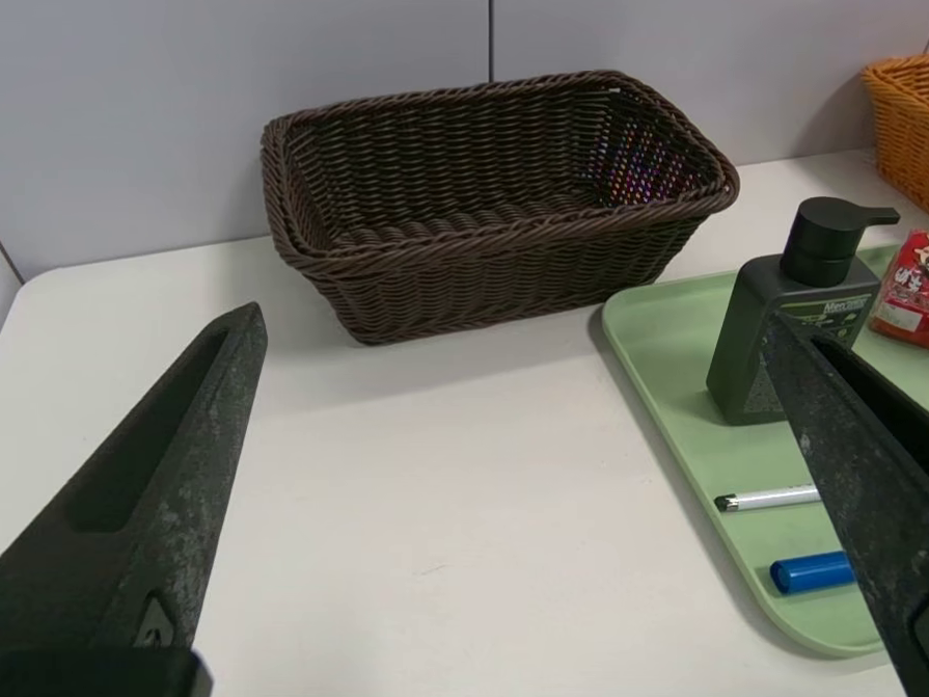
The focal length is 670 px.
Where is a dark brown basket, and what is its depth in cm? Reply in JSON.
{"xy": [486, 203], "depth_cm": 57.1}
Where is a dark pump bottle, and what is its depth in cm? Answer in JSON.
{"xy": [814, 280], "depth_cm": 33.2}
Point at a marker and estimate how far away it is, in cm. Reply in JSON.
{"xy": [795, 491], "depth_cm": 35.5}
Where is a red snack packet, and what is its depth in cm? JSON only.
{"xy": [924, 306], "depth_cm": 42.8}
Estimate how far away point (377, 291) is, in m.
0.406
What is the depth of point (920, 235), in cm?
46.9
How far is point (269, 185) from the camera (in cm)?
43.0
